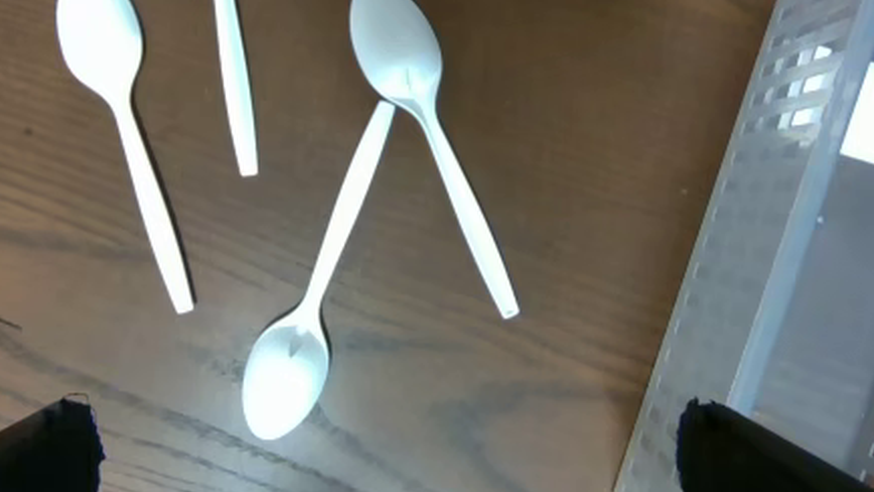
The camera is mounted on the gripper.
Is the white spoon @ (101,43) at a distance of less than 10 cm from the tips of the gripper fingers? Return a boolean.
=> False
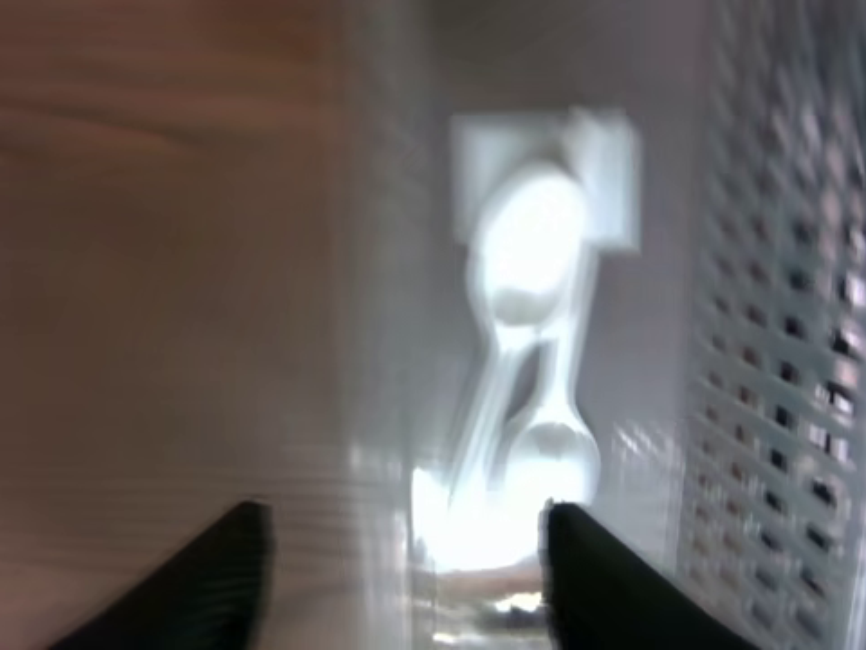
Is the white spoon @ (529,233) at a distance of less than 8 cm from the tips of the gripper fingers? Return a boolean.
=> False
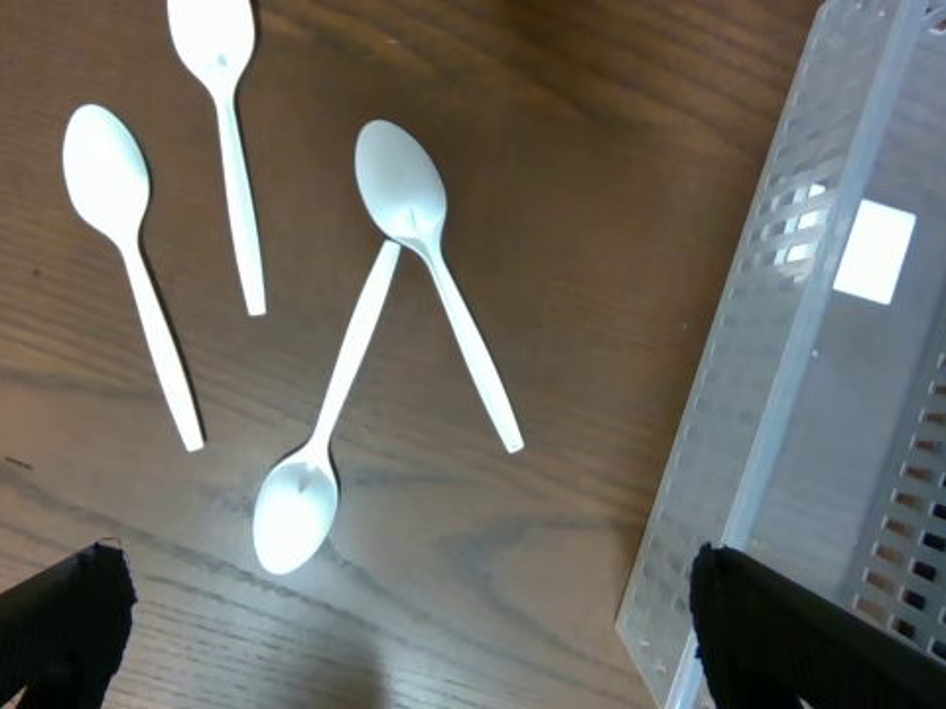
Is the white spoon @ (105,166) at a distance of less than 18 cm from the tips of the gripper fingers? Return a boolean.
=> False
